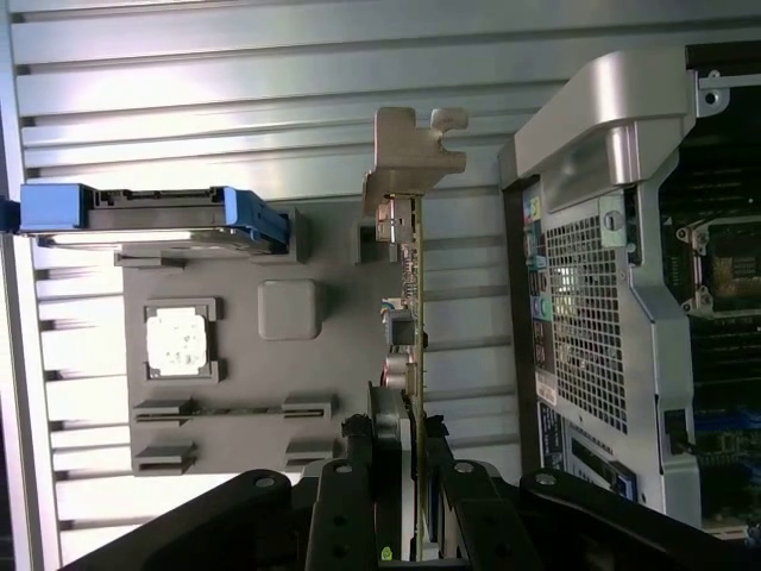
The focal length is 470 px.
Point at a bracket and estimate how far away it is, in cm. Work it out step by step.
Pixel: (409, 154)
Edge pixels: (374, 161), (465, 163)
Span in the image = √((465 − 374)² + (163 − 161)²) = 91 px
Actual span ≈ 2.5 cm
Depth = focal length × actual span ÷ span in the image = 470 × 2.5 ÷ 91 = 12.9 cm
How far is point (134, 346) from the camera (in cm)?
35.5
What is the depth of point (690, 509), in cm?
20.4
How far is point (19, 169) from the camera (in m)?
0.365
